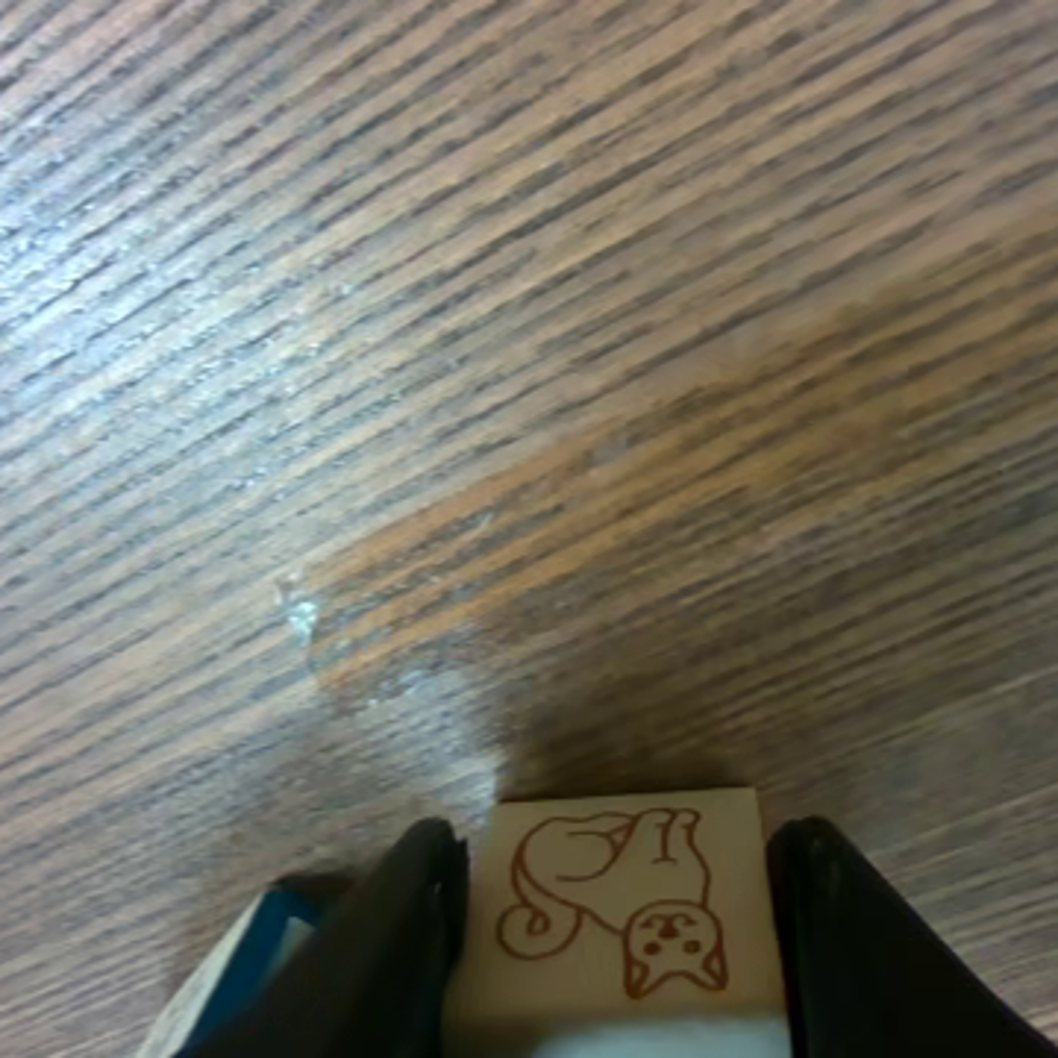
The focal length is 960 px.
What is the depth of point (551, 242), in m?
0.085
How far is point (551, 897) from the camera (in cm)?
8.9
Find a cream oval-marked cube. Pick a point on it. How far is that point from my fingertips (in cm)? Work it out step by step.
Where the fingertips would meet: pixel (620, 869), depth ≈ 9.5 cm
Cream oval-marked cube: pixel (621, 965), depth ≈ 8.1 cm
Forward = object depth − fingertip depth = 8.1 − 9.5 = -1.4 cm
Right of the fingertips ≈ 0.0 cm
Down from the fingertips ≈ 0.3 cm
Distance = √(forward² + right² + down²) = √((-1.4)² + 0.0² + 0.3²) = 1.4 cm
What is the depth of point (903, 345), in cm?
8.7
